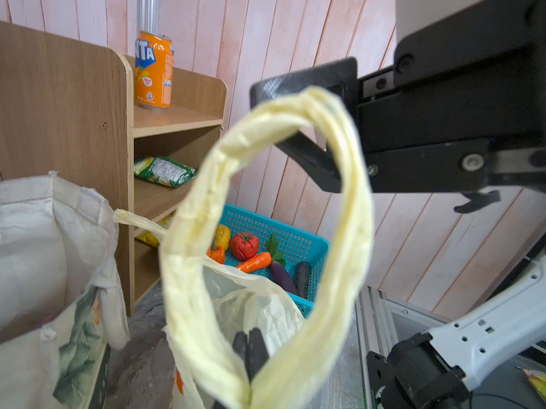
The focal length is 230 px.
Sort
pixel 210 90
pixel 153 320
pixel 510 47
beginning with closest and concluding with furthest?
1. pixel 510 47
2. pixel 153 320
3. pixel 210 90

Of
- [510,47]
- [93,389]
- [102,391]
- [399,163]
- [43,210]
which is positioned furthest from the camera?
[43,210]

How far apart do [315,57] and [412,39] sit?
0.509 m

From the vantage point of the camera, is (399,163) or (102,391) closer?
(399,163)

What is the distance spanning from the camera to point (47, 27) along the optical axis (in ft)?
1.322

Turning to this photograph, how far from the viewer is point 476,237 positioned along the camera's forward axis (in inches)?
23.56

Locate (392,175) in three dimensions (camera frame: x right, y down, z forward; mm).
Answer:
(59, -13, 123)

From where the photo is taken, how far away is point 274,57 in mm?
572

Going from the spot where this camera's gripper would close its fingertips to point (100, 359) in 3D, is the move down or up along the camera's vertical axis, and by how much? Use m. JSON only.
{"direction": "down", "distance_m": 0.091}

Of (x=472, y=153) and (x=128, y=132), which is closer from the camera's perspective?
(x=472, y=153)

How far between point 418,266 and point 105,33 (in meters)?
0.949

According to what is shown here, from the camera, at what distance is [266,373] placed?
0.226ft

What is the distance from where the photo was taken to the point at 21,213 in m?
0.258

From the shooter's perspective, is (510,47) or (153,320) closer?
(510,47)

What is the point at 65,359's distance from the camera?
0.527ft

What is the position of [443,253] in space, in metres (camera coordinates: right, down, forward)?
(0.423, 0.117, 0.625)

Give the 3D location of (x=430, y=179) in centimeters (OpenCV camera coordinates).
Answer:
(6.9, -1.0, 11.1)

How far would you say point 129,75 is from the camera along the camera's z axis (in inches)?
9.94

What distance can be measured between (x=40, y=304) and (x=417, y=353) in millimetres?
571

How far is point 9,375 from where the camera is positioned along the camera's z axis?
0.114 metres

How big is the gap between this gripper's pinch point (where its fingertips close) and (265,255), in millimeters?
521

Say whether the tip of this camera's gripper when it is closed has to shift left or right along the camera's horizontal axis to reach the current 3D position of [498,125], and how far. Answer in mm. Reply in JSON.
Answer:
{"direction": "right", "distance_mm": 91}

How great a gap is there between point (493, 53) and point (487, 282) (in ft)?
2.403

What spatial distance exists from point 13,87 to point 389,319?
838 millimetres

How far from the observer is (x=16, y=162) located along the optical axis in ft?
1.073

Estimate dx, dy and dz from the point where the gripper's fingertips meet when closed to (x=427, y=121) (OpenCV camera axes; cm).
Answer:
(7.8, -8.7, 1.7)

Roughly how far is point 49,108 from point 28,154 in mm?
96
